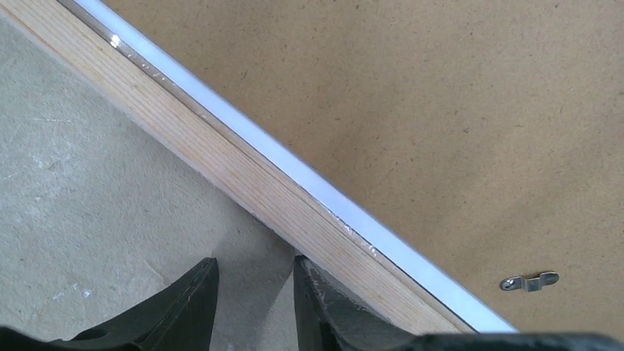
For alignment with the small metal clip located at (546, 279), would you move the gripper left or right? Right, I think.
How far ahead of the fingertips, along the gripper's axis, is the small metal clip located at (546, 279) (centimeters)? Roughly 0.7 cm ahead of the tips.
